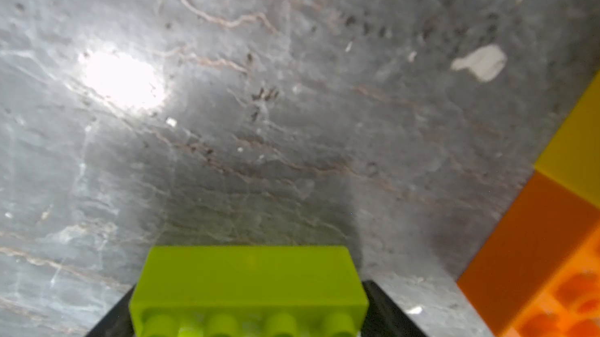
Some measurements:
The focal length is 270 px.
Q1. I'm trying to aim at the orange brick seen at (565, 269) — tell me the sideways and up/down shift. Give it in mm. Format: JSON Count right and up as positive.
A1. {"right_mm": 81, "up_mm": 26}

